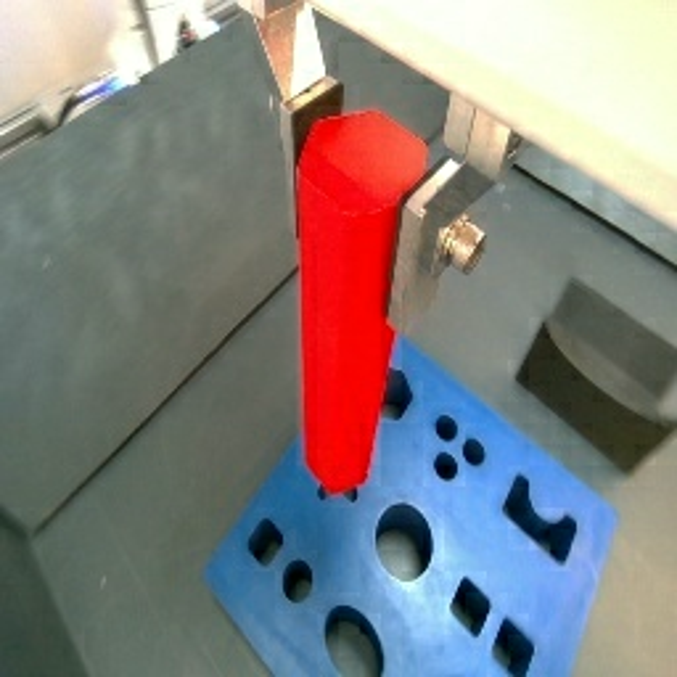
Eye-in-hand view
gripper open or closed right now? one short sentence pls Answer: The gripper is closed on the red piece.
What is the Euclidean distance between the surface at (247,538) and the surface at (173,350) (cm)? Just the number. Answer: 17.9
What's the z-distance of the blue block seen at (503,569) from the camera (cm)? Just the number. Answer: 30.4
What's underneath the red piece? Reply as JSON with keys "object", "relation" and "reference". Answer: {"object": "blue board with holes", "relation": "under", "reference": "red piece"}
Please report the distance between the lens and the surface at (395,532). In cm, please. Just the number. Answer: 36.2
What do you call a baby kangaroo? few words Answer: A joey
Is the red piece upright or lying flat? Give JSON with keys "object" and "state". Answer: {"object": "red piece", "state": "upright"}
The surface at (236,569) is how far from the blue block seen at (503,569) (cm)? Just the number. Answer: 19.8
